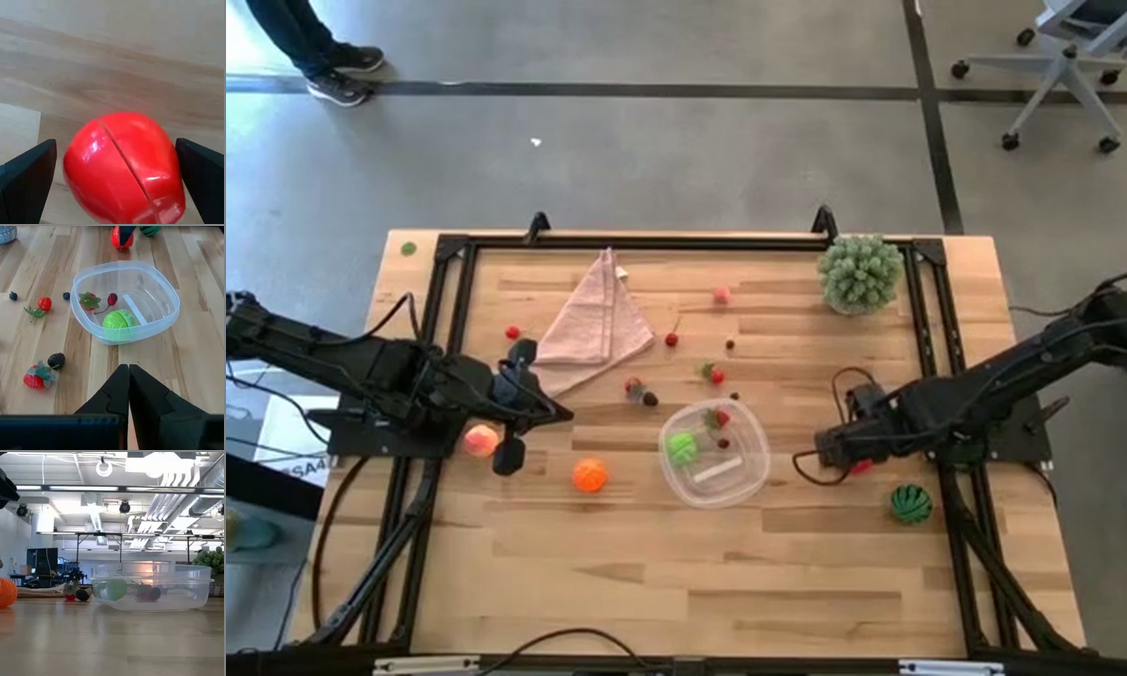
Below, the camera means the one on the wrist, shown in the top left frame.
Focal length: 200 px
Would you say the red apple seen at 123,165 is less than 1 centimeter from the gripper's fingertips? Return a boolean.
false
